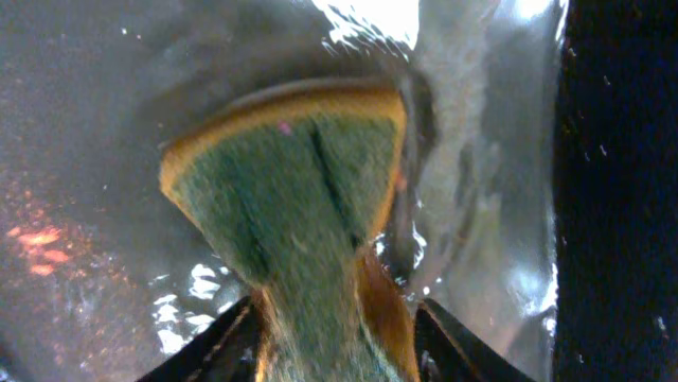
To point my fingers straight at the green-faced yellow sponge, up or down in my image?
up
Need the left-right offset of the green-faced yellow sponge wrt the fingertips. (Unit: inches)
left 0.5
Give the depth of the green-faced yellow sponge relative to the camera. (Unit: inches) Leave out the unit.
3.0
